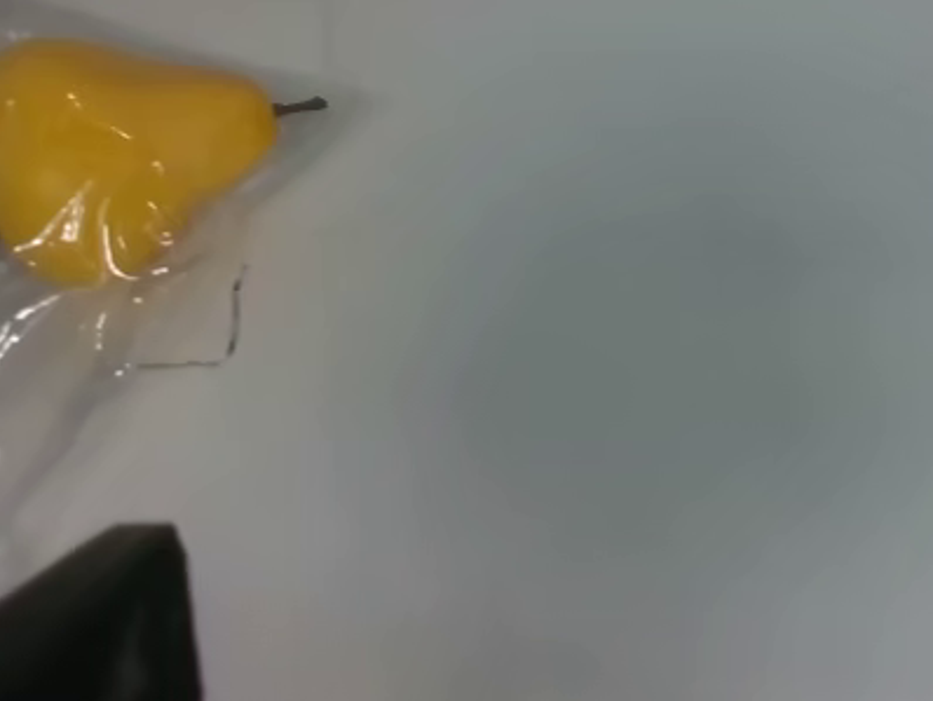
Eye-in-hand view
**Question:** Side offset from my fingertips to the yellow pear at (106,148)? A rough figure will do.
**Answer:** 176 mm left

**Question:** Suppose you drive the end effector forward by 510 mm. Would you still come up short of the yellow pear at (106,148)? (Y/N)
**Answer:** N

